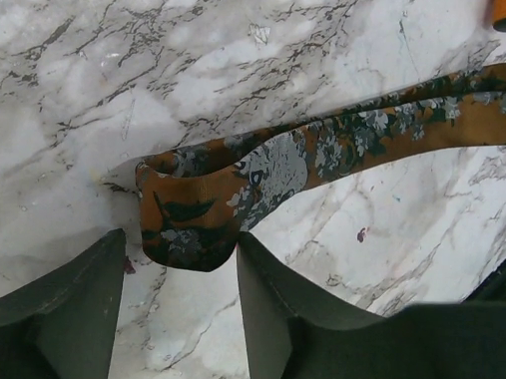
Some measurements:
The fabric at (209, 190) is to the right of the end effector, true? Yes
